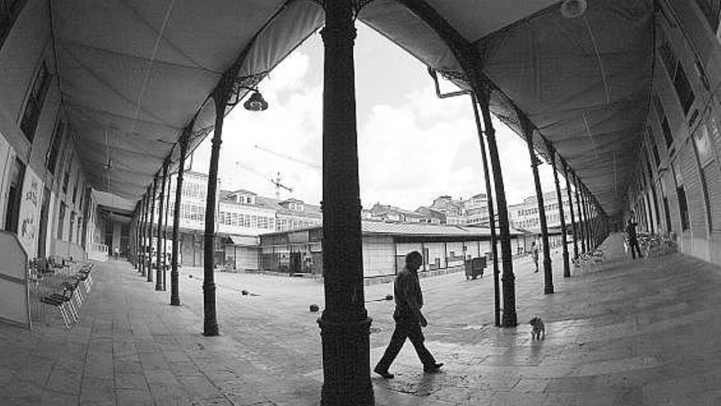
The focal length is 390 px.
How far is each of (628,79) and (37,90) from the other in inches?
580

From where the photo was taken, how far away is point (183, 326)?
832 cm

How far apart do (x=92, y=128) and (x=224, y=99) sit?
346 inches

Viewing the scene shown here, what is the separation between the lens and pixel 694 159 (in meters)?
9.35

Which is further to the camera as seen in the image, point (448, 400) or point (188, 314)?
point (188, 314)

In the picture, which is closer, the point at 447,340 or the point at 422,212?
the point at 447,340

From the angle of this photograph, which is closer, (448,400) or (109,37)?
(448,400)

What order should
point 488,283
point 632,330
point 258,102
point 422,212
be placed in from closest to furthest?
point 632,330 → point 258,102 → point 488,283 → point 422,212

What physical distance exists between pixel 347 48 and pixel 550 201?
79817 mm

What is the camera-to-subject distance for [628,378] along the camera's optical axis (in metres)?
3.73

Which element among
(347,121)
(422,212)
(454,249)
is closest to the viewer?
(347,121)

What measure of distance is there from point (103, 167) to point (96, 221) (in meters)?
18.6

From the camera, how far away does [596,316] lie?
6770mm

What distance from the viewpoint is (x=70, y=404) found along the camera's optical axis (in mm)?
3621

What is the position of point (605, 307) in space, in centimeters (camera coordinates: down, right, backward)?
(196, 456, -729)

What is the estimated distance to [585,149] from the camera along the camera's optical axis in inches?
589

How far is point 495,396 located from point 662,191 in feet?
49.1

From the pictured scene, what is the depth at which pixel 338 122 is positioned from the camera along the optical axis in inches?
143

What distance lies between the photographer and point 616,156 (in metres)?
17.1

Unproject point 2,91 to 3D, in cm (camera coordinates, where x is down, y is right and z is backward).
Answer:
(-228, -731, -798)

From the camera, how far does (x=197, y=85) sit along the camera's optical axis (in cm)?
876

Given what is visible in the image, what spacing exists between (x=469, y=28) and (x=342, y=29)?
4.42 meters

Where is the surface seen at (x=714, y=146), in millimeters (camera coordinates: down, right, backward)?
(-1119, 7015, -7734)
